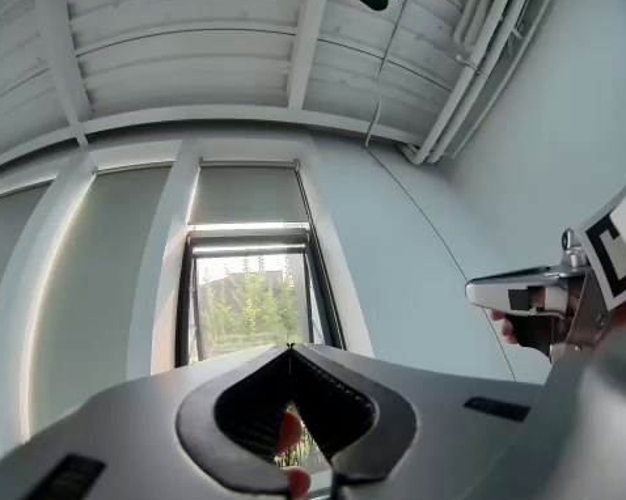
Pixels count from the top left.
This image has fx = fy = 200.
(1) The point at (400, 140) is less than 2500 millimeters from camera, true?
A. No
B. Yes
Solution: B
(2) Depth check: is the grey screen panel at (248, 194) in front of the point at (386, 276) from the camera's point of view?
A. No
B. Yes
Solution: A
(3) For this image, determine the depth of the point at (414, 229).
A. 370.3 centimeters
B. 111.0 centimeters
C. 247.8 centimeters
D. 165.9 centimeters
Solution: B
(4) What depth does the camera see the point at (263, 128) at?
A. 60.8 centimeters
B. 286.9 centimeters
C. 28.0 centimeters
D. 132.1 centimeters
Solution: D
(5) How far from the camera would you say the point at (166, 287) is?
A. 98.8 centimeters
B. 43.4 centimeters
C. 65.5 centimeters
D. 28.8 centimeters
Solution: C
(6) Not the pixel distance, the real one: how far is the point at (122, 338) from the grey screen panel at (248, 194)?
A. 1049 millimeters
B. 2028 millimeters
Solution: A
